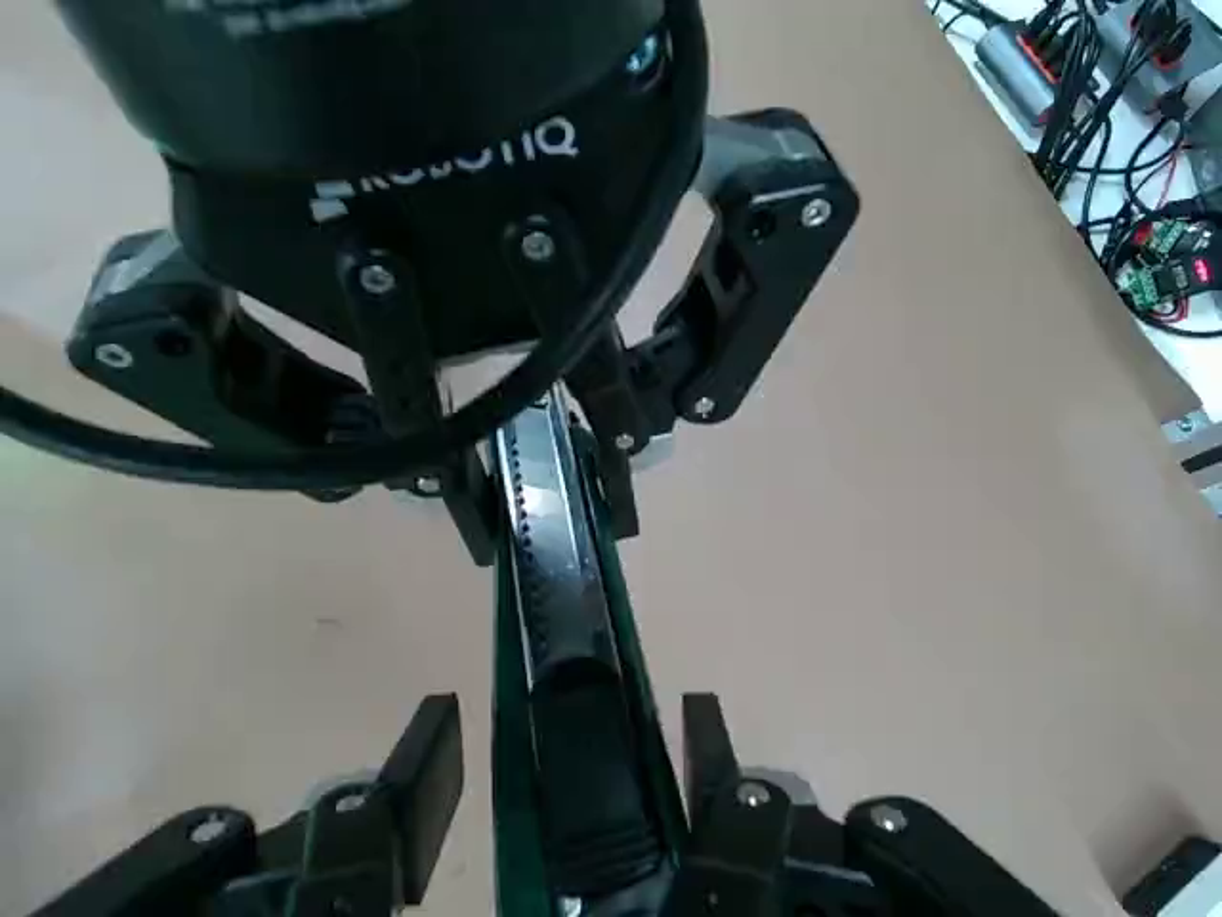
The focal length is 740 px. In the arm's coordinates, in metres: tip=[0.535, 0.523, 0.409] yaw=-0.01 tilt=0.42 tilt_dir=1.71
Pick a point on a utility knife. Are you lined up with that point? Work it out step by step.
Utility knife: pixel (568, 640)
Spot straight below the gripper: (572, 720)
Error right in the picture ≈ 0.003 m
Error up in the picture ≈ 0.015 m
Picture right, in the arm's axes = (cos(yaw), sin(yaw)) = (cos(-0.01), sin(-0.01)) = (1.000, -0.010)
Picture up, in the arm's axes = (-sin(yaw), cos(yaw)) = (0.010, 1.000)
Move = error right · picture right + error up · picture up = 0.003 · (1.000, -0.010) + 0.015 · (0.010, 1.000) = (0.003, 0.015) m
Goal = tip + move = (0.535, 0.523) + (0.003, 0.015) = (0.538, 0.538) m
Distance to move = √(0.003² + 0.015²) = 0.015 m
Lined up (within 0.02 m)? 0.015 < 0.02, so yes
